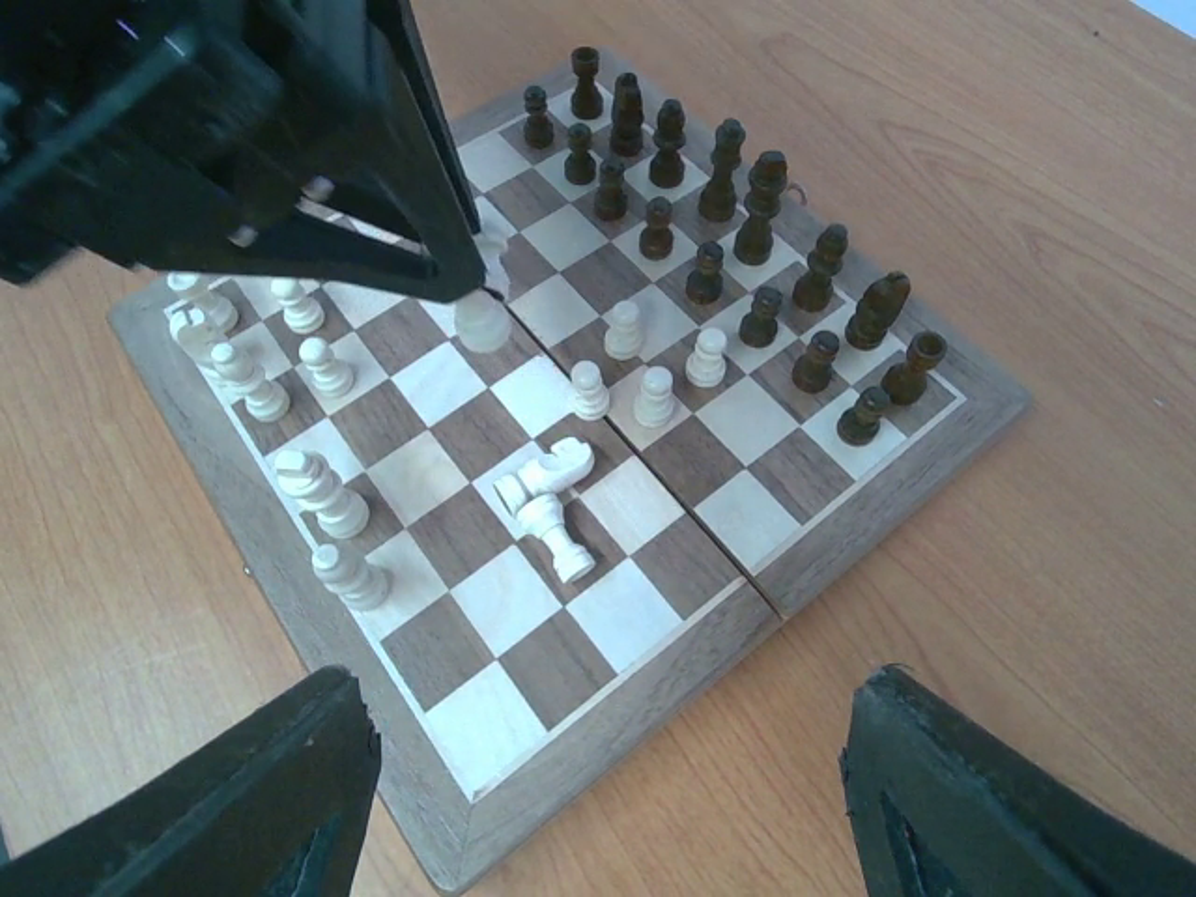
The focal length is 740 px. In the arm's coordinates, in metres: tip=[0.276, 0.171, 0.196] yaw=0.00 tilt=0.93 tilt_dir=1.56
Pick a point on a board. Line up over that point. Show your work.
Board: pixel (716, 522)
Going straight down, the gripper lands at: (604, 780)
Error right in the image: about 0.042 m
Error up in the image: about 0.089 m
Image right, in the arm's axes = (cos(yaw), sin(yaw)) = (cos(0.00), sin(0.00)) = (1.000, 0.000)
Image up, in the arm's axes = (-sin(yaw), cos(yaw)) = (0.000, 1.000)
Move = error right * image right + error up * image up = 0.042 * (1.000, 0.000) + 0.089 * (0.000, 1.000) = (0.042, 0.089) m
Goal = tip + move = (0.276, 0.171) + (0.042, 0.089) = (0.318, 0.260) m
Distance to move = sqrt(0.042^2 + 0.089^2) = 0.098 m
Already lined up (within 0.02 m)? 0.098 >= 0.02, so no
